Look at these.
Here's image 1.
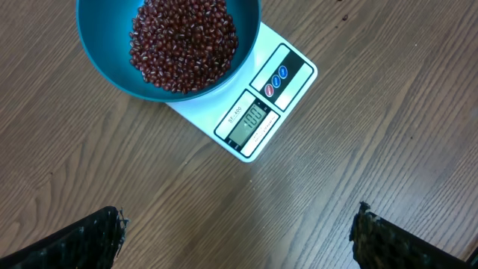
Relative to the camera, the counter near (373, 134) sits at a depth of 31.9 centimeters.
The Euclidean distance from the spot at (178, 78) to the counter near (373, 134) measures 25.7 centimeters.
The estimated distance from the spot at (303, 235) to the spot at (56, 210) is 32.2 centimeters.
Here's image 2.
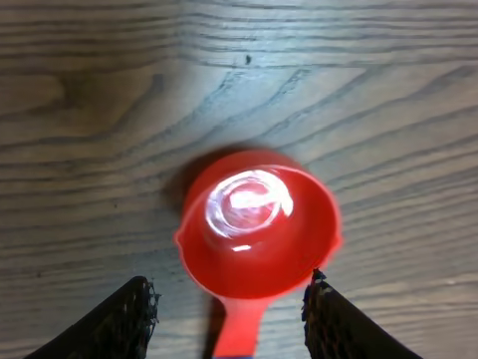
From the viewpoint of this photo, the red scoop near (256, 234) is 15.2 centimeters away.
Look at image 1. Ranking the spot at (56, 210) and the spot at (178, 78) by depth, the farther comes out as the spot at (56, 210).
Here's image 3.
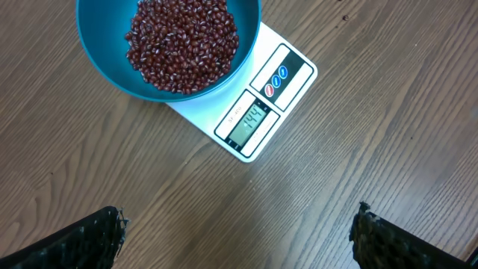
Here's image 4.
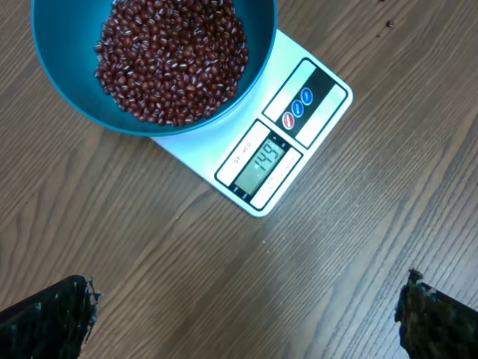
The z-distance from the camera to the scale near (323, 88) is 30.1 centimeters.
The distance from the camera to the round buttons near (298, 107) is 30.0 centimeters.
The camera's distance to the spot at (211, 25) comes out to 27.1 centimeters.
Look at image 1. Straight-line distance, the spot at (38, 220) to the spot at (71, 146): 10.4 centimeters.
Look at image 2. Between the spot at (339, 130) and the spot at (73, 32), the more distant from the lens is the spot at (339, 130).
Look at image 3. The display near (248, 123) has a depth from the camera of 30.0 centimeters.
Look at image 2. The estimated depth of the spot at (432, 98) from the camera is 15.5 centimeters.
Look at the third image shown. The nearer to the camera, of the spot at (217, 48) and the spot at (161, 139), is the spot at (217, 48).
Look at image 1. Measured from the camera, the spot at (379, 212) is 31.5 centimeters away.
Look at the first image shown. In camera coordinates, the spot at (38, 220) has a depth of 31.0 centimeters.
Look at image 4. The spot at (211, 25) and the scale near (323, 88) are 11.5 centimeters apart.
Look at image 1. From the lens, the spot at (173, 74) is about 26.8 centimeters away.
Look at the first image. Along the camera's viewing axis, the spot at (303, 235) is 31.3 centimeters out.
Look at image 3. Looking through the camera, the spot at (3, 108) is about 31.6 centimeters away.
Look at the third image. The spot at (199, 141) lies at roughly 31.6 centimeters from the camera.
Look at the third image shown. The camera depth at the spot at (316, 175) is 31.6 centimeters.
